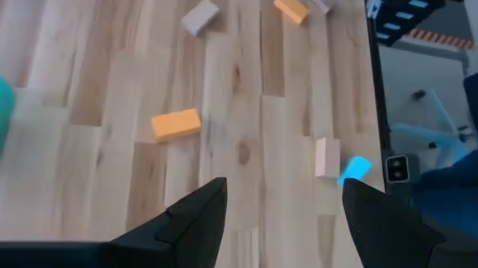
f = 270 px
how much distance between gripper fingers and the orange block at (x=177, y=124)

roughly 281 millimeters

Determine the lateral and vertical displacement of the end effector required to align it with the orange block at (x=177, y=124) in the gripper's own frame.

127 millimeters left, 41 millimeters down

